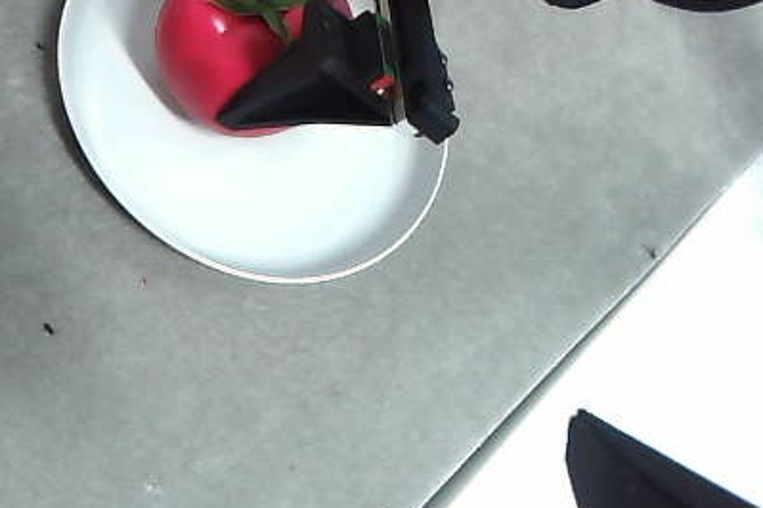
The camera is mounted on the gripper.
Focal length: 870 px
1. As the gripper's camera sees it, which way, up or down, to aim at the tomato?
up
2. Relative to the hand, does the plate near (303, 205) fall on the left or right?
right
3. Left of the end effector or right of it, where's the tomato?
left
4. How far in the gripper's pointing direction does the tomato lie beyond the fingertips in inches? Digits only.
9.4
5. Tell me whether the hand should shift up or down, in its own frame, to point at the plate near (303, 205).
down
